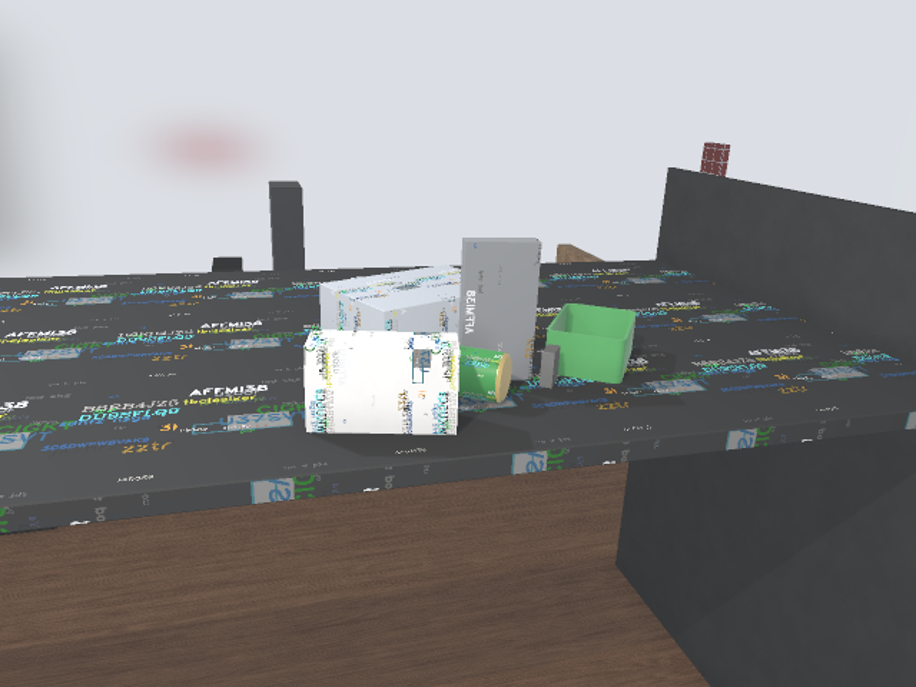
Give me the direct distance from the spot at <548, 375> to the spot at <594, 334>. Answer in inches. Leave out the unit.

8.3

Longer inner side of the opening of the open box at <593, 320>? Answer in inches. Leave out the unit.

5.9

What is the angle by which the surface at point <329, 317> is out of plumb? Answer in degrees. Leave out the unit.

0

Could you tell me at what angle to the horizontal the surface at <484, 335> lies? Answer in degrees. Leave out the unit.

90

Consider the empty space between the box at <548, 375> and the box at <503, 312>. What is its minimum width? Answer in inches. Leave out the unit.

0.7

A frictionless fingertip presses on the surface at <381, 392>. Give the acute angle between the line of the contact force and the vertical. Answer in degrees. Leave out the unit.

90

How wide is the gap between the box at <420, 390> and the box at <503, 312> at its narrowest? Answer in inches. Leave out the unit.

4.1

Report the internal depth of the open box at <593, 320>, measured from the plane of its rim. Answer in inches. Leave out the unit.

2.4

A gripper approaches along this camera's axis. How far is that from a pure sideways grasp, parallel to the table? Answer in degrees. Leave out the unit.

19

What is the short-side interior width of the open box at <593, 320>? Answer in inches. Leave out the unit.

4.1

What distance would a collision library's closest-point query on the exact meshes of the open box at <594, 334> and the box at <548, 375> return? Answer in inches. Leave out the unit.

0.7

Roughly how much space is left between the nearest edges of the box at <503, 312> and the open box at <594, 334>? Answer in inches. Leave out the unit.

1.1

